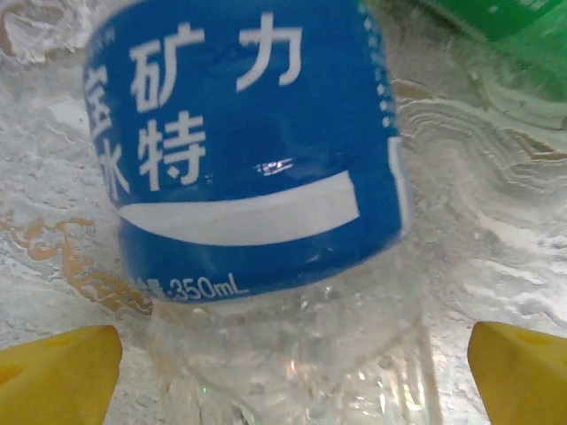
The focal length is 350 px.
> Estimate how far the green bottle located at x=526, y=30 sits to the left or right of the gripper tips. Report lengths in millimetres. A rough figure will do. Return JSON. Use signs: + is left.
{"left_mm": -60}
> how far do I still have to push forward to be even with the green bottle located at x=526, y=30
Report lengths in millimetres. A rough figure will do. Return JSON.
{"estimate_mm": 32}
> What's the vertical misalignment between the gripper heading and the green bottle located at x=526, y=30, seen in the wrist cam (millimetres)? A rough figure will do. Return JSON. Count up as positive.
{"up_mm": 76}
